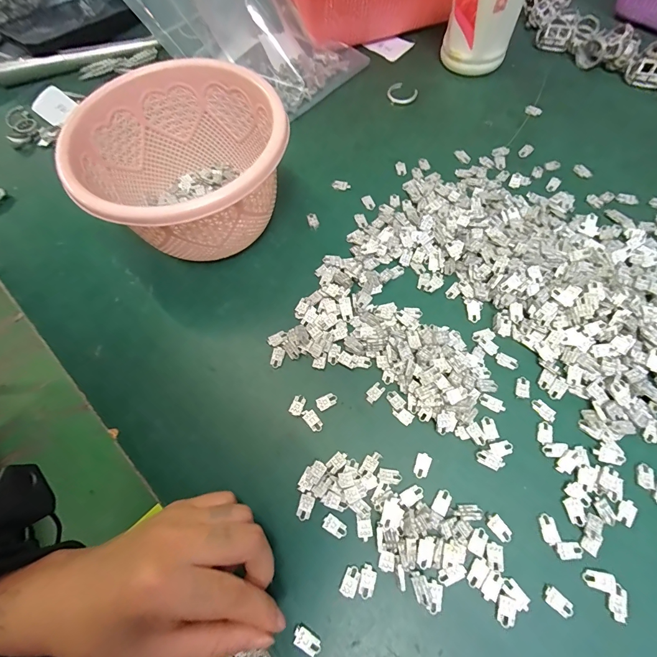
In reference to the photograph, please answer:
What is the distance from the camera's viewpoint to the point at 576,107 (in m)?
0.349

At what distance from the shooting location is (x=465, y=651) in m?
0.185

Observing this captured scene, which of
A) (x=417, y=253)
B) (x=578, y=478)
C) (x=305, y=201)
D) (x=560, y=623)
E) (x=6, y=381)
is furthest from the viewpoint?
(x=6, y=381)

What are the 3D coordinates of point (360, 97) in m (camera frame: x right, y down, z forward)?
(0.034, -0.246, 0.375)

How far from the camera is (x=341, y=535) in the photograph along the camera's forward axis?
20.7 cm

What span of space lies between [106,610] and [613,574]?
25.4cm

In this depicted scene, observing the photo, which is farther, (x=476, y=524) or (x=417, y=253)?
(x=417, y=253)

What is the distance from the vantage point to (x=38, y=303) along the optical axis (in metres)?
0.288

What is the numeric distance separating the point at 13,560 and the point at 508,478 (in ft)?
0.921

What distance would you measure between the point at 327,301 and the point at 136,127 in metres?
0.204

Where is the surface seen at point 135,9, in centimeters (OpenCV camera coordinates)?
(-22.1, -36.7, 40.5)

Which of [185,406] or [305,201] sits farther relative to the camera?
[305,201]

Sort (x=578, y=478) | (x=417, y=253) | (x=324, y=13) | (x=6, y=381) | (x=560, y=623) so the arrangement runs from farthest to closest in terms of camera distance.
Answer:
(x=6, y=381) → (x=324, y=13) → (x=417, y=253) → (x=578, y=478) → (x=560, y=623)

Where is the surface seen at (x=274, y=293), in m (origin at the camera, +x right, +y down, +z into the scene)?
(-0.043, -0.027, 0.279)

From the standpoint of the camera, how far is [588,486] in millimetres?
211

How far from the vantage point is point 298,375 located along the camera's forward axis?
0.824 feet

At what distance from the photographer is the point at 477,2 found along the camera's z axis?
325 mm

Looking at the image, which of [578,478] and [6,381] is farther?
[6,381]

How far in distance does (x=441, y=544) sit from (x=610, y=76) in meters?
0.477

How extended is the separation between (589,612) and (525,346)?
0.497 feet

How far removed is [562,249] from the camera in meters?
0.271

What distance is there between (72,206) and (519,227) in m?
0.400

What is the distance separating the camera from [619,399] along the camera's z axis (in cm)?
22.7
